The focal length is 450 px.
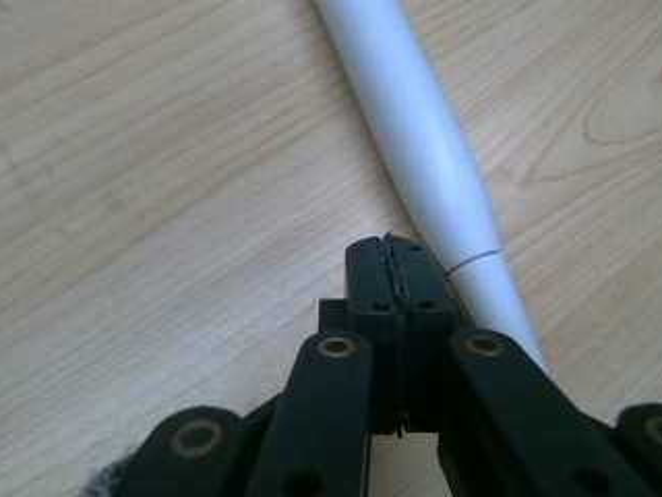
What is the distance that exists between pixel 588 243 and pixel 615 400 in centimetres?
4.7

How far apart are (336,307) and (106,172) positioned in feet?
0.31

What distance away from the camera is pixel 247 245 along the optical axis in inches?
5.39

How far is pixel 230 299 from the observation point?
13.1cm

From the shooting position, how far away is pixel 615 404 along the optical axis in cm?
12.5

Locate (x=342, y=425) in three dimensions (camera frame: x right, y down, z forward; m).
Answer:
(0.001, 0.022, 0.056)

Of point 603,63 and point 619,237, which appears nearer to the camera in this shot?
point 619,237

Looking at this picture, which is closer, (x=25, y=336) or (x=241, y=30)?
(x=25, y=336)

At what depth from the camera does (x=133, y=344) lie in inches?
4.96

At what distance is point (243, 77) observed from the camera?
15.7 cm

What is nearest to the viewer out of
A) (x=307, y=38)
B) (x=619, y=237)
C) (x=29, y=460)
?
(x=29, y=460)

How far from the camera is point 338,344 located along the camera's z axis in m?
0.07

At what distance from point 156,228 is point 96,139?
3.9cm

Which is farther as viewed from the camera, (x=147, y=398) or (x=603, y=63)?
(x=603, y=63)

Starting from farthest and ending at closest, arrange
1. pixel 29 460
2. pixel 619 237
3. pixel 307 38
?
pixel 307 38 → pixel 619 237 → pixel 29 460

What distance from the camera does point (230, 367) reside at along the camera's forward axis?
0.12m

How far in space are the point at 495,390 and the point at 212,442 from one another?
0.04 metres

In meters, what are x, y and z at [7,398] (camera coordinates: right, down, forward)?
(-0.087, 0.040, 0.120)

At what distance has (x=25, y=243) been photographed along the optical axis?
134mm

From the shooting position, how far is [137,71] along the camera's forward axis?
0.16 meters

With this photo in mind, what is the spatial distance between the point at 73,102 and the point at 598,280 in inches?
7.09

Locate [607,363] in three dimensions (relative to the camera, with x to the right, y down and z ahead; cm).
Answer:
(8.0, 3.3, 12.9)

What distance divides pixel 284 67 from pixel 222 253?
2.83 inches
